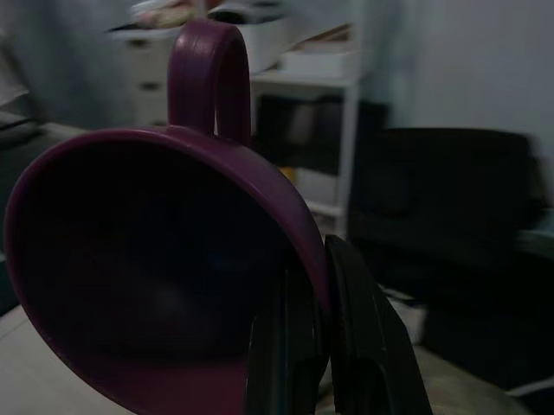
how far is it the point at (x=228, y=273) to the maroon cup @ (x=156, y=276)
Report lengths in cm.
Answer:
Roughly 2.8 cm
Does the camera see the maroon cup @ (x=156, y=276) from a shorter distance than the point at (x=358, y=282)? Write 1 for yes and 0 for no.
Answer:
0
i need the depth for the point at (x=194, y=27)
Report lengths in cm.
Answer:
Roughly 9.2 cm
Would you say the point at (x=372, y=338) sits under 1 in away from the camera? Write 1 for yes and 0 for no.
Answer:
0
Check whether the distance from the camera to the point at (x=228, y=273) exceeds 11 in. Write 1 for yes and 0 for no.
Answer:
0
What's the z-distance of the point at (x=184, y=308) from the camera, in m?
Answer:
Roughly 0.136 m
